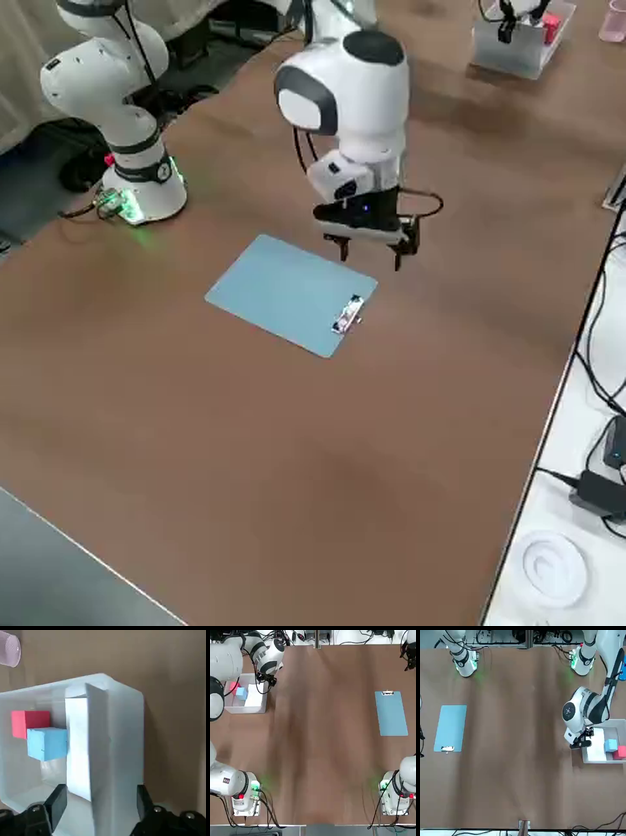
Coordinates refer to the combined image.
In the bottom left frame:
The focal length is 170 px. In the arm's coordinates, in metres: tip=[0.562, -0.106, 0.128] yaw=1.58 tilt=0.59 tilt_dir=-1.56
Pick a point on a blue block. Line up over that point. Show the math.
Blue block: pixel (47, 743)
Spot straight below the gripper: (153, 759)
Offset right in the image ≈ -0.199 m
Offset up in the image ≈ 0.014 m
Image right, in the arm's axes = (cos(yaw), sin(yaw)) = (cos(1.58), sin(1.58)) = (-0.009, 1.000)
Image up, in the arm's axes = (-sin(yaw), cos(yaw)) = (-1.000, -0.009)
Move = offset right × image right + offset up × image up = -0.199 × (-0.009, 1.000) + 0.014 × (-1.000, -0.009) = (-0.012, -0.199) m
New position = tip + move = (0.562, -0.106) + (-0.012, -0.199) = (0.550, -0.305) m
Distance to move = √((-0.012)² + (-0.199)²) = 0.199 m
Lined up to begin with (within 0.02 m)? 0.199 ≥ 0.02, so no
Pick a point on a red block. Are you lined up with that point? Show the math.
Red block: pixel (30, 721)
Spot straight below the gripper: (153, 759)
Offset right in the image ≈ -0.260 m
Offset up in the image ≈ 0.055 m
Image right, in the arm's axes = (cos(yaw), sin(yaw)) = (cos(1.58), sin(1.58)) = (-0.009, 1.000)
Image up, in the arm's axes = (-sin(yaw), cos(yaw)) = (-1.000, -0.009)
Move = offset right × image right + offset up × image up = -0.260 × (-0.009, 1.000) + 0.055 × (-1.000, -0.009) = (-0.053, -0.260) m
New position = tip + move = (0.562, -0.106) + (-0.053, -0.260) = (0.509, -0.366) m
Distance to move = √((-0.053)² + (-0.260)²) = 0.265 m
Lined up (within 0.02 m)? 0.265 ≥ 0.02, so no
